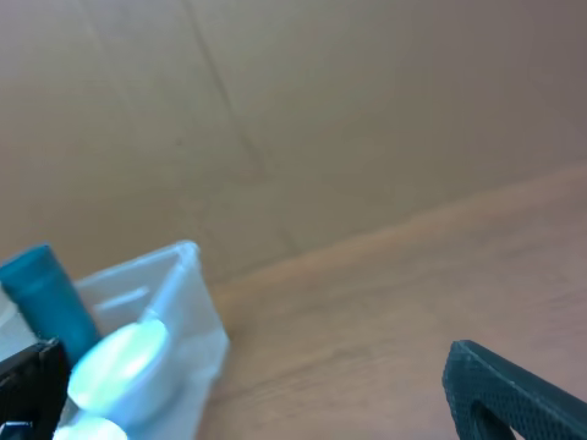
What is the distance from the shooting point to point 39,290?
444mm

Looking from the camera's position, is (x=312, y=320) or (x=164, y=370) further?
(x=312, y=320)

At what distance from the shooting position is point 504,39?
0.530 m

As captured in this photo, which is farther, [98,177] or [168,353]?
[98,177]

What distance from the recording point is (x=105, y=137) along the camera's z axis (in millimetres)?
597

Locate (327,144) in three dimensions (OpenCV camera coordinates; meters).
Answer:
(0.047, -0.110, 0.591)

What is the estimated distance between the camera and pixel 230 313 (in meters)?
0.572

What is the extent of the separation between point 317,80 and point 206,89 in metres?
0.160

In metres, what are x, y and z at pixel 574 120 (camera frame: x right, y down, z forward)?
(0.369, -0.132, 0.564)

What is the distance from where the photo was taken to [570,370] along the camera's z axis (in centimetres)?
30.5

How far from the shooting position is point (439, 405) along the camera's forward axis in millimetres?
317

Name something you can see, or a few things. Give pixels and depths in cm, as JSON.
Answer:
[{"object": "container", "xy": [184, 307], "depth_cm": 40.4}]

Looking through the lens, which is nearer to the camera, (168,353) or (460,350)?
(460,350)

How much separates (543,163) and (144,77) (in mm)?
578

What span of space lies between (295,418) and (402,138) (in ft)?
1.316

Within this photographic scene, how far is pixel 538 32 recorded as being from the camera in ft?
1.728

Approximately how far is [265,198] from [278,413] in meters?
0.338

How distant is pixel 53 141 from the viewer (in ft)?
1.974
